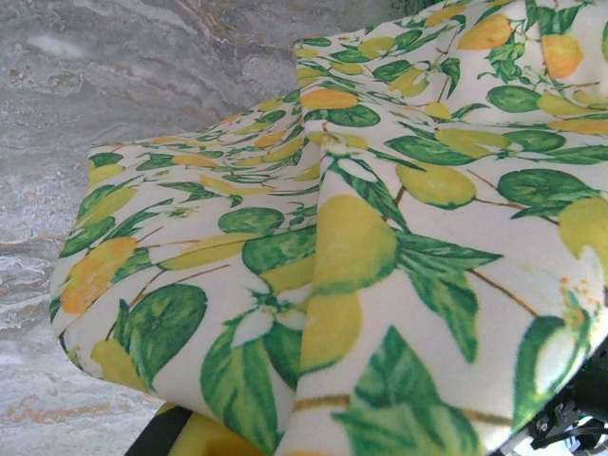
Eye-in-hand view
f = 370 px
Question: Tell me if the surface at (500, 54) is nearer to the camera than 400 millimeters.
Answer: yes

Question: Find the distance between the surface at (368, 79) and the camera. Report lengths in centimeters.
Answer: 16.3 centimeters

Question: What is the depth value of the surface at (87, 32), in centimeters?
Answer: 27.3 centimeters

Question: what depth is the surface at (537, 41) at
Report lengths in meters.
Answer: 0.164 meters

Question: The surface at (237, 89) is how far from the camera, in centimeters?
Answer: 31.8 centimeters

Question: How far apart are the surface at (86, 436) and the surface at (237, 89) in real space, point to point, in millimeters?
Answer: 296 millimeters

